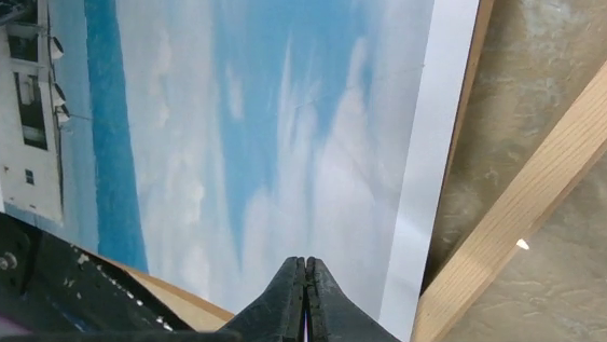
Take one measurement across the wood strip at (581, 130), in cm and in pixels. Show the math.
True size ~ 1.7 cm
Edges: (564, 116), (605, 149)
Apparent size = sqrt((605 - 564)**2 + (149 - 116)**2) = 53 px
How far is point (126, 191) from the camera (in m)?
0.269
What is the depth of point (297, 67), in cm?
19.8
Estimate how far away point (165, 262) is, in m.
0.275
